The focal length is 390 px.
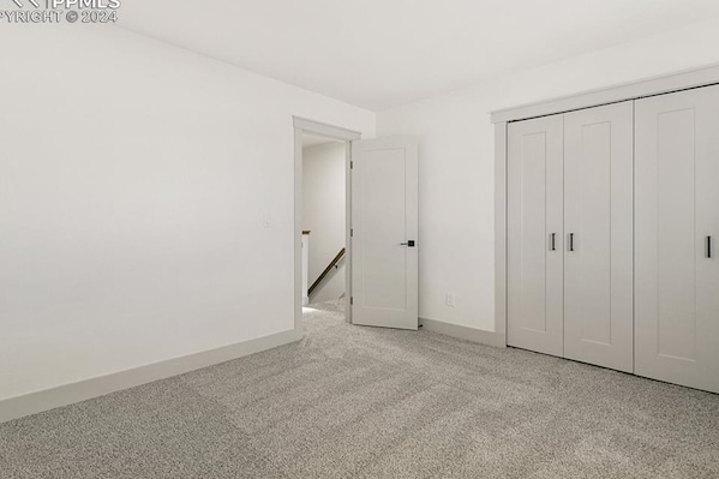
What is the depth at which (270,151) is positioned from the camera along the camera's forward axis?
11.5 ft

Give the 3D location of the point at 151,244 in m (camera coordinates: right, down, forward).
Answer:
(-1.48, 0.03, 2.76)

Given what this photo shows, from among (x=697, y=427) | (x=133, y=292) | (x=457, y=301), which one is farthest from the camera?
(x=457, y=301)

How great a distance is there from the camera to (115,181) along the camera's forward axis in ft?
8.45

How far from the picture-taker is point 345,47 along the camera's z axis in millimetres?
2921

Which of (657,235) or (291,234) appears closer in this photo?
(657,235)

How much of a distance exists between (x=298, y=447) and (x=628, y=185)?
2.89 meters

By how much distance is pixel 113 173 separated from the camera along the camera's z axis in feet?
8.42

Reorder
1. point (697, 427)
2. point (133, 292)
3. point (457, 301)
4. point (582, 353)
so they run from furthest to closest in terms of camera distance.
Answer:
point (457, 301)
point (582, 353)
point (133, 292)
point (697, 427)

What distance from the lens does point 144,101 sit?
271 cm

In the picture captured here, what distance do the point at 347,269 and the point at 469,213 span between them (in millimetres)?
1518

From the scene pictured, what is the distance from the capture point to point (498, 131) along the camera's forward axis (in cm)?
360

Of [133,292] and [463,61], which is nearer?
[133,292]

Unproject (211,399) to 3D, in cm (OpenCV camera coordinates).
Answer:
(-94, 102, 249)

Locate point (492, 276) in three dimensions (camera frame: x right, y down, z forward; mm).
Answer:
(1253, 349, 3701)

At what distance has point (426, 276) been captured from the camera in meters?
4.22

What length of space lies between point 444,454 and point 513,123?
9.33 ft

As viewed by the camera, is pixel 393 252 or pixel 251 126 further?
pixel 393 252

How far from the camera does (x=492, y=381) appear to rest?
2799 millimetres

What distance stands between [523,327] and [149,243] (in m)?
3.16

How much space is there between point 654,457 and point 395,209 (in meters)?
2.88

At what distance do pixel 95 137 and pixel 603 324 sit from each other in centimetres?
389

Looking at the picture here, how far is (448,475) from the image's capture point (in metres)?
1.73
